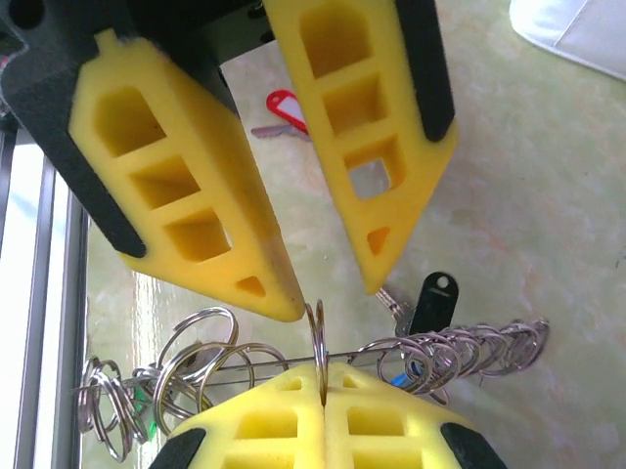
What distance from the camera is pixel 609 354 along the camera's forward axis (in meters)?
0.221

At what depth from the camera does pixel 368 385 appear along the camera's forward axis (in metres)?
0.078

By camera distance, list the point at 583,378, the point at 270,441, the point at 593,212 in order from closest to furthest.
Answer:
1. the point at 270,441
2. the point at 583,378
3. the point at 593,212

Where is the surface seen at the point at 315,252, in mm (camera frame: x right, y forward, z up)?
(0, 240, -11)

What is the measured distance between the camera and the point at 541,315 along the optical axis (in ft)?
0.751

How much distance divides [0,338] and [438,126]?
0.265m

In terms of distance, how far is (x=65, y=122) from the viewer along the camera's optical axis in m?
0.065

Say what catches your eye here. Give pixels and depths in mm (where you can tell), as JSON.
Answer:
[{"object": "blue tag", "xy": [398, 381]}, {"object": "red-tagged key", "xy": [284, 106], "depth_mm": 278}, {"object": "black tag", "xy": [433, 301], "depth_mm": 224}, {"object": "keyring", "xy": [265, 364]}, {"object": "small split ring", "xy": [318, 337]}, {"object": "green tag", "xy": [147, 405]}]

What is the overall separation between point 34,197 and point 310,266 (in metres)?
0.190

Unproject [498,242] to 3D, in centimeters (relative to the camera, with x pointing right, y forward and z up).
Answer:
(11.9, 24.6, -0.5)

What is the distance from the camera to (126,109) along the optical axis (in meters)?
0.068

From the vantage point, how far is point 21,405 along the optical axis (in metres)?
0.205

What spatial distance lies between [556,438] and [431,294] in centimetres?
9.9

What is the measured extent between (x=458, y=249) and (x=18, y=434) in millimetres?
270

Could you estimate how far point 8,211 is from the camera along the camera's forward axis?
9.73 inches

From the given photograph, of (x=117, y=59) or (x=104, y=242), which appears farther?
(x=104, y=242)

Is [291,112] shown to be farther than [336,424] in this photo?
Yes

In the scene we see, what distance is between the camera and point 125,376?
0.209m
